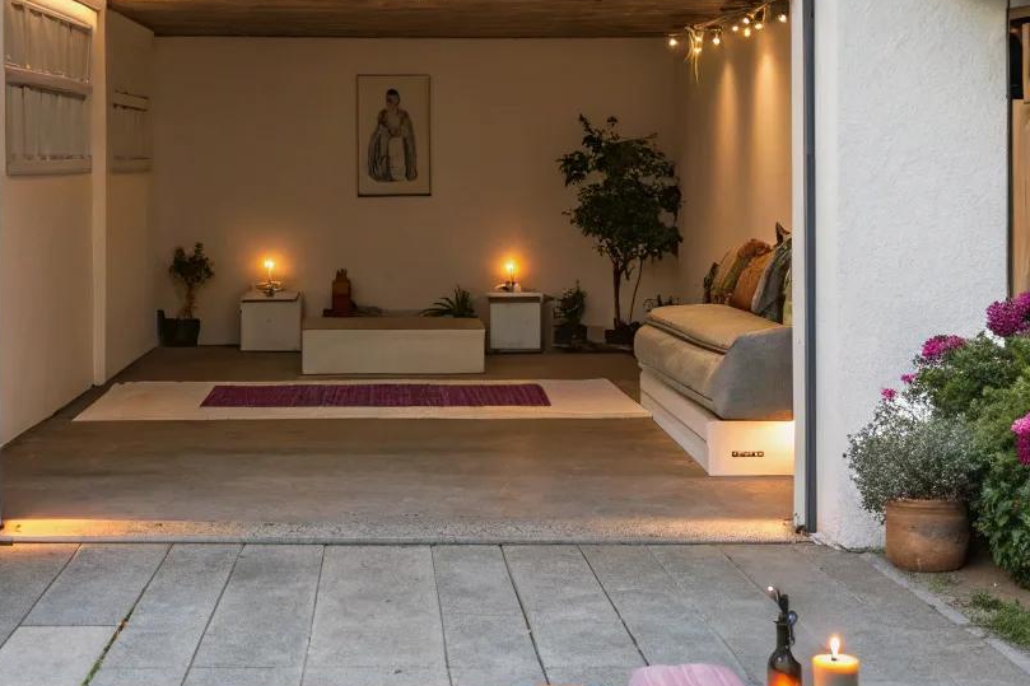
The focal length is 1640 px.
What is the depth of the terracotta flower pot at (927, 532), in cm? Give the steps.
Opposite edges: (884, 536), (970, 536)
Real span ≈ 29.0 cm
Span in pixels = 970 - 884 = 86 px
Depth = focal length * real span / span in pixels = 1640 * 29.0 / 86 = 553.0 cm
